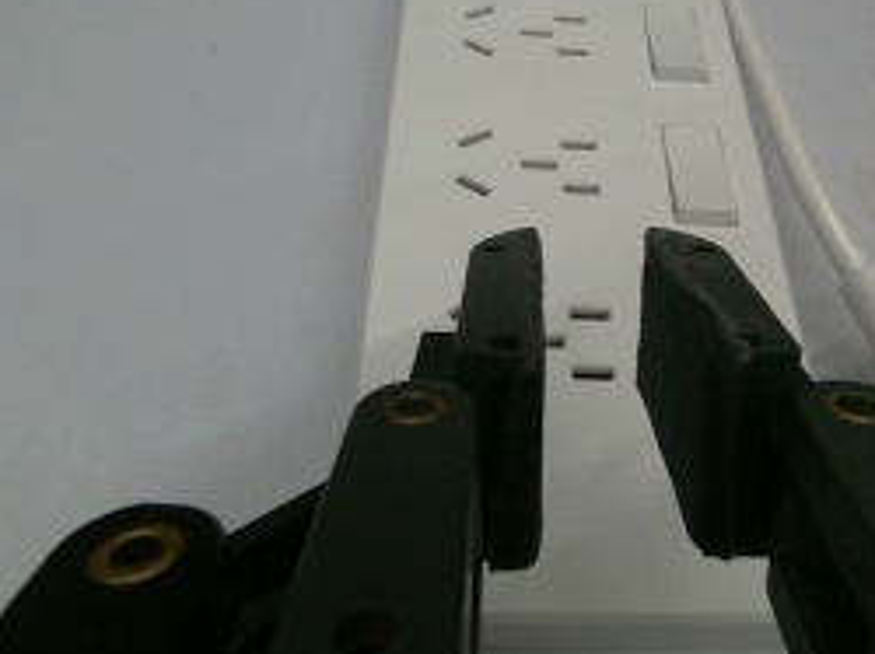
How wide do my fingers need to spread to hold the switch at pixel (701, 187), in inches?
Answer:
0.5 inches.
